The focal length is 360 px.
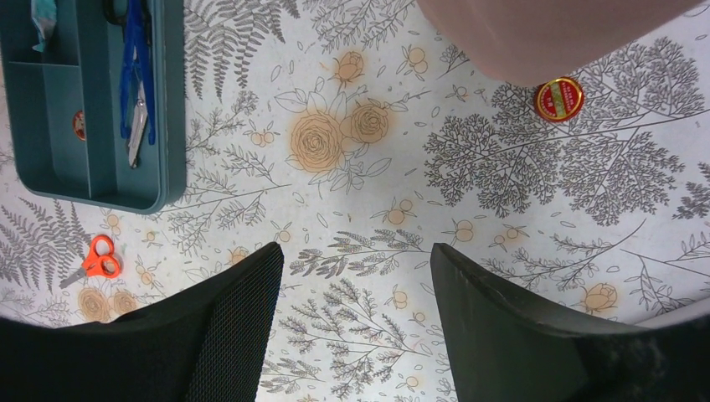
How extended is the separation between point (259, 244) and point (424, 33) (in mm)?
195

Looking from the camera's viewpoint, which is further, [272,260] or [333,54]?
[333,54]

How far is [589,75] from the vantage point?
0.208 m

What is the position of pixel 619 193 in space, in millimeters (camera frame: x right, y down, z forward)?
(156, -7, 215)

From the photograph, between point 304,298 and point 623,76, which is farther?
point 304,298

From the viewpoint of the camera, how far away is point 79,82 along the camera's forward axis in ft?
1.002

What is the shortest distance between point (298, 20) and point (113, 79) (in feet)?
0.557

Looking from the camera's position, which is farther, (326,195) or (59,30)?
(59,30)

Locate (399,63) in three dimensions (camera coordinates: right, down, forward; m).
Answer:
(0.027, -0.092, 0.235)

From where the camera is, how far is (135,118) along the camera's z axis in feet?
0.970

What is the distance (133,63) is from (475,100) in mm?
258

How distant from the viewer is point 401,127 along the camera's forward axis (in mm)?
242

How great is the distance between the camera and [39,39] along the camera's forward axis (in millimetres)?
304

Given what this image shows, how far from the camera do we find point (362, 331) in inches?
11.01

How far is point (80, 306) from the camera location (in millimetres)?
361

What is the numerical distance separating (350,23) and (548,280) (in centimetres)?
21.3

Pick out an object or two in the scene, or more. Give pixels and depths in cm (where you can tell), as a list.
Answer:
- small red disc (78, 124): 30.6 cm
- red round tin (559, 99): 20.7 cm
- tray (84, 172)

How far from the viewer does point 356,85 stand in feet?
0.804
